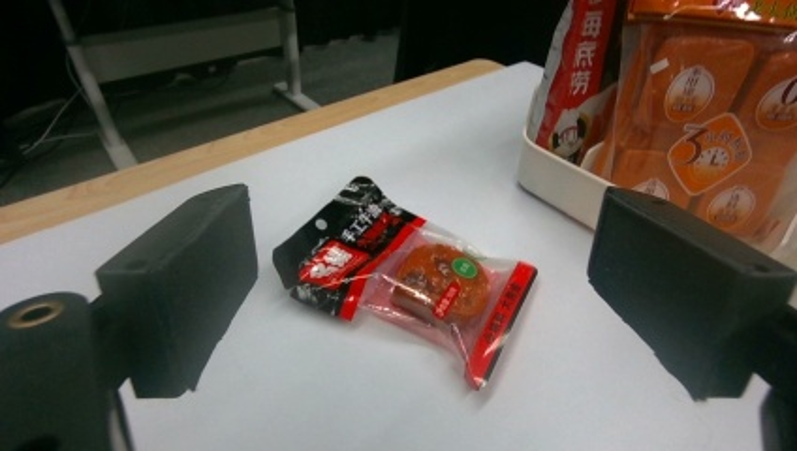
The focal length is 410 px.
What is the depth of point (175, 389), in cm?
6.7
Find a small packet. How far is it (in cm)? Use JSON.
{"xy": [367, 258], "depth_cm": 27.7}
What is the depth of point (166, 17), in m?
1.667
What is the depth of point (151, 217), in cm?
30.8
